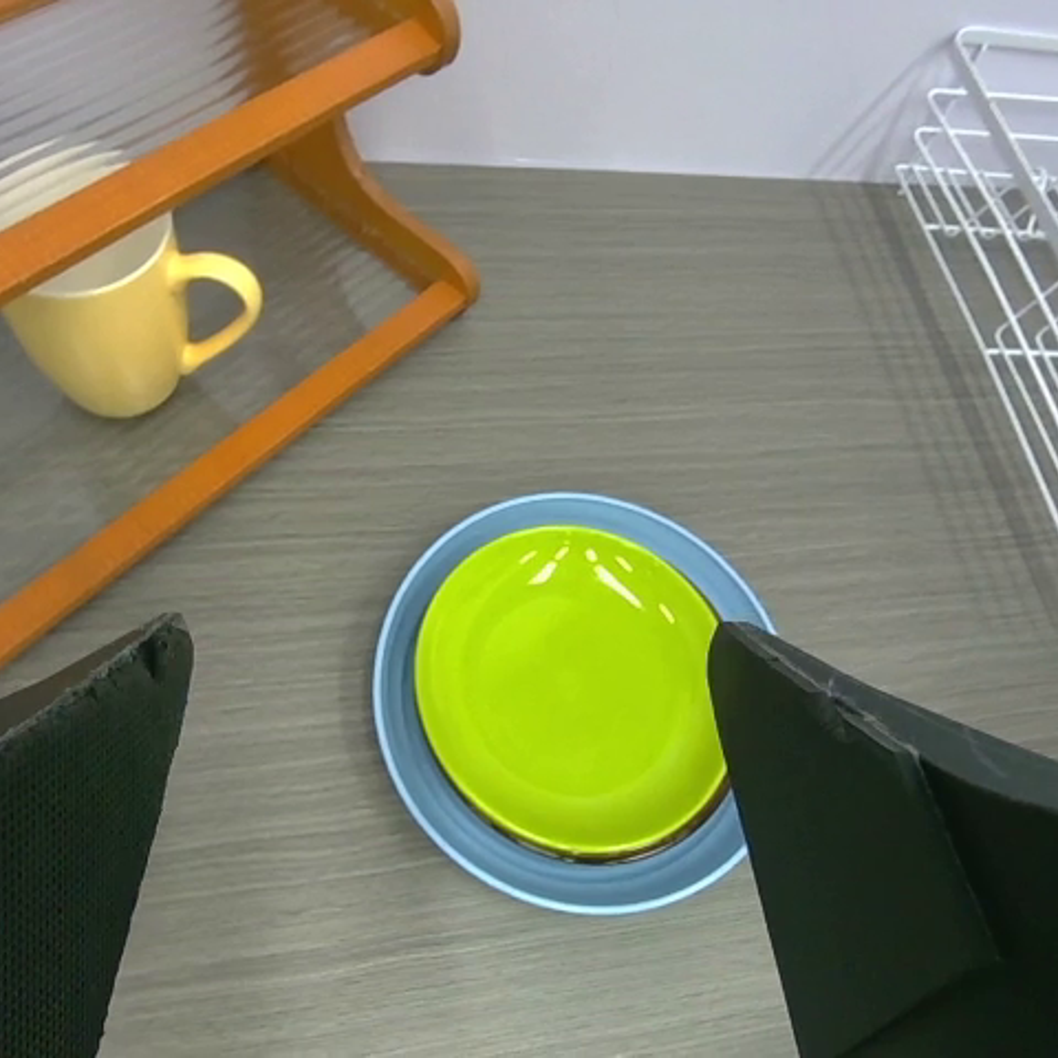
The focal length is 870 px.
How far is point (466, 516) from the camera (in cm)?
45.4
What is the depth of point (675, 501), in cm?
48.1
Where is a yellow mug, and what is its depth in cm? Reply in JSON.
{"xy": [102, 325], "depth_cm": 35.5}
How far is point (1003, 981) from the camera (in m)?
0.073
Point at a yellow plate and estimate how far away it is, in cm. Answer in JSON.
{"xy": [560, 640], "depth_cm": 40.8}
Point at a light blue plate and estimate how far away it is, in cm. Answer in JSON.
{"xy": [552, 882], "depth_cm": 35.6}
